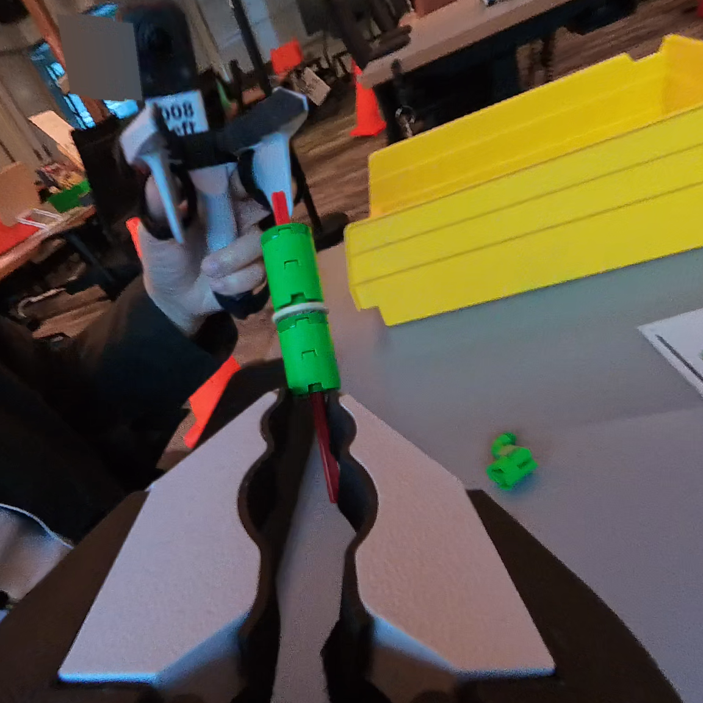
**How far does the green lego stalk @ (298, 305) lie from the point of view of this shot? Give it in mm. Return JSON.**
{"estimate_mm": 141}

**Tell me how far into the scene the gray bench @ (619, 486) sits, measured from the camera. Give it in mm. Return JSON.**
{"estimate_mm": 248}

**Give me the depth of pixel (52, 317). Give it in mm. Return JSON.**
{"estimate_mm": 3905}

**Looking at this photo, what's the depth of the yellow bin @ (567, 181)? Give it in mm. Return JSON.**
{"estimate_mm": 377}

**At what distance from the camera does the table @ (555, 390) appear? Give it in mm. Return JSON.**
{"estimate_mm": 322}

